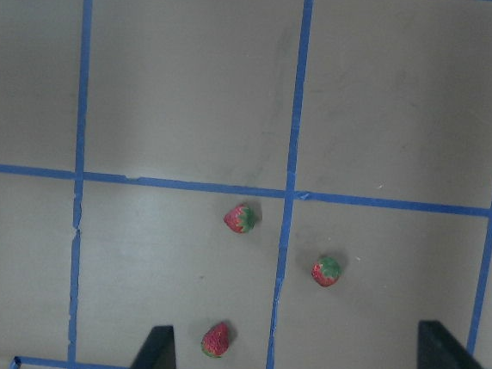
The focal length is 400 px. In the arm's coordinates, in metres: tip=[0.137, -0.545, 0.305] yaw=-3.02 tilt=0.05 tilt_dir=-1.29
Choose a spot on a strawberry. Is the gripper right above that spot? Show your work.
Strawberry: at (326, 269)
Where the gripper would land: (279, 223)
Gap right in the picture ≈ 0.050 m
Gap up in the picture ≈ -0.048 m
Picture right, in the arm's axes = (cos(yaw), sin(yaw)) = (cos(-3.02), sin(-3.02)) = (-0.993, -0.121)
Picture up, in the arm's axes = (-sin(yaw), cos(yaw)) = (0.121, -0.993)
Move = gap right × picture right + gap up × picture up = 0.050 × (-0.993, -0.121) + (-0.048) × (0.121, -0.993) = (-0.055, 0.042) m
Target = tip + move = (0.137, -0.545) + (-0.055, 0.042) = (0.082, -0.503) m
Length of the move = √((-0.055)² + 0.042²) = 0.069 m
Lined up (within 0.02 m)? 0.069 ≥ 0.02, so no
